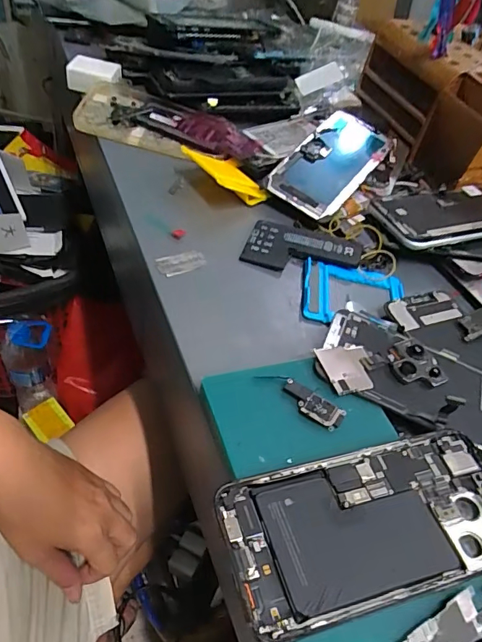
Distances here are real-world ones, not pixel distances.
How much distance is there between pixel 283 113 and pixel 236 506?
45.7 cm

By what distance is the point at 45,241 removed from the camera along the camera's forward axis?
0.85 meters

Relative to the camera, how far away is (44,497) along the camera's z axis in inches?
13.27

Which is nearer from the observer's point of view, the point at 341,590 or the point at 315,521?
the point at 341,590

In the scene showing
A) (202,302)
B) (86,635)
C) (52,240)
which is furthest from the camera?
(52,240)

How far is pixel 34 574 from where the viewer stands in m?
0.39

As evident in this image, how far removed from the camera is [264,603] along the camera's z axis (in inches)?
7.81

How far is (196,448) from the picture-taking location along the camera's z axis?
453 mm

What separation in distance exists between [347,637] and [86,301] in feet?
2.83

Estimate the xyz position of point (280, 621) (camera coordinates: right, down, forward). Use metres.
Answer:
(0.018, 0.136, 0.194)

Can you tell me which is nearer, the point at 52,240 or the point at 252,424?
the point at 252,424

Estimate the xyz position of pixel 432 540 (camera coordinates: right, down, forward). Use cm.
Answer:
(9.8, 11.3, 22.9)

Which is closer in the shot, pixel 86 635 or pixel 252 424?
pixel 252 424

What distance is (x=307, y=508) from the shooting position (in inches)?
9.05

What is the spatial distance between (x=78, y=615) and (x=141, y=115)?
51.3 cm

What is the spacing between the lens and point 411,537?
0.23m

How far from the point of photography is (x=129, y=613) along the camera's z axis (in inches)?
29.71

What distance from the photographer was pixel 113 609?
1.402ft

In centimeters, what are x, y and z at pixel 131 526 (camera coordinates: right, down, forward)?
(-10.3, 19.3, 40.6)

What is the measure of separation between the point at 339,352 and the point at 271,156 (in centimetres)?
24.1

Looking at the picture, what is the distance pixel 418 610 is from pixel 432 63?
0.50m

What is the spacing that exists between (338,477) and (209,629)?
517 mm

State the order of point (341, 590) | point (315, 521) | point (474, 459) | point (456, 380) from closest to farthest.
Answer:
point (341, 590)
point (315, 521)
point (474, 459)
point (456, 380)
